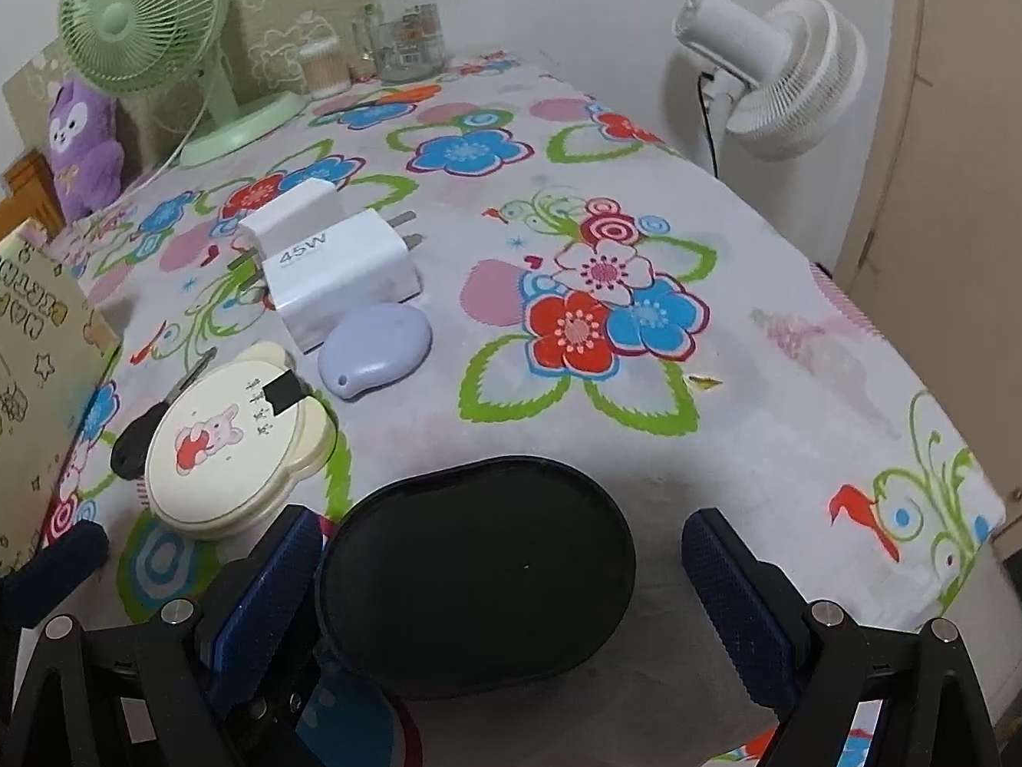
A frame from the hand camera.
**Judging by depth from the camera, is the white fan at (781, 71) farther or closer than the lilac pebble-shaped case at (374, 341)?
(A) closer (B) farther**
(B)

**Getting the white fan at (781, 71) to the lilac pebble-shaped case at (374, 341) means moving it which way on screen, right or left?
(A) left (B) right**
(A)

**Someone wants to drag the white fan at (781, 71) to the black oval case at (476, 566). Do they drag it right or left in the picture?
(A) left (B) right**
(A)

**The black oval case at (476, 566) is fixed. To meet it, should the lilac pebble-shaped case at (374, 341) go farther from the camera or closer to the camera? Pick one of those two.
(A) closer (B) farther**
(A)

